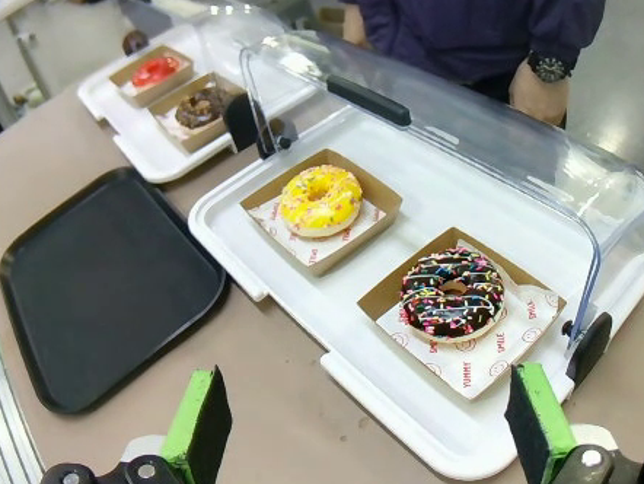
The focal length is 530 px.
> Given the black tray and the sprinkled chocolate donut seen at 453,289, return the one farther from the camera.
the black tray
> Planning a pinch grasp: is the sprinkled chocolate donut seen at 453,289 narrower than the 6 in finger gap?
yes
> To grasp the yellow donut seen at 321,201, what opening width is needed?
~3.5 in
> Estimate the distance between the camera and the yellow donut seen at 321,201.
~22.2 in
